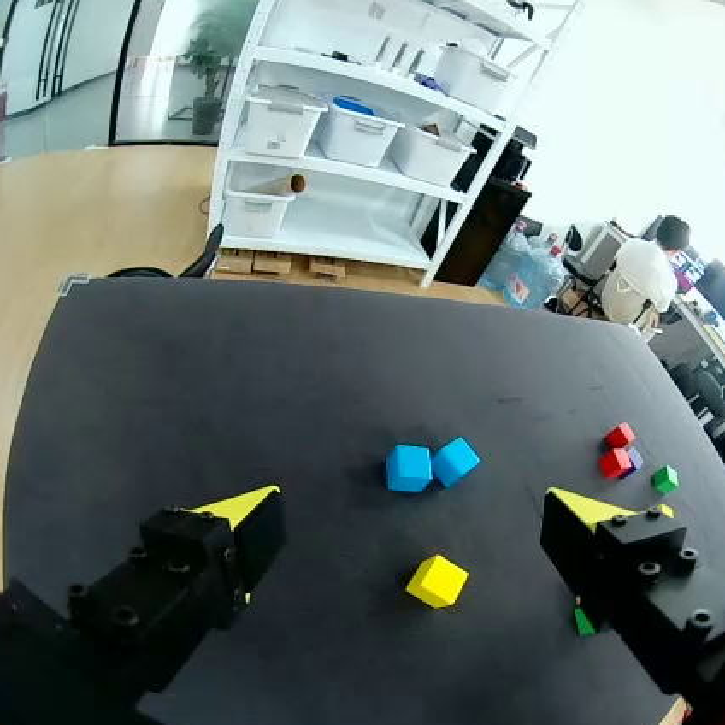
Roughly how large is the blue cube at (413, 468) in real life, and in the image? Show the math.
Physical size ≈ 3.5 cm
Endpoints: (387, 468), (430, 468)
Size in the image = 430 - 387 = 43 px
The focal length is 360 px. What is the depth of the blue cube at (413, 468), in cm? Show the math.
Distance from the camera = focal length × physical size / size in the image = 360 × 3.5 / 43 = 29.3 cm
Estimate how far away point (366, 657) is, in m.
0.190
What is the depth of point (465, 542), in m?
0.287
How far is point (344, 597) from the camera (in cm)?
21.8
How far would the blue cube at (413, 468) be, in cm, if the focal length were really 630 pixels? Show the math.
Distance from the camera = focal length × physical size / size in the image = 630 × 3.5 / 43 = 51.3 cm
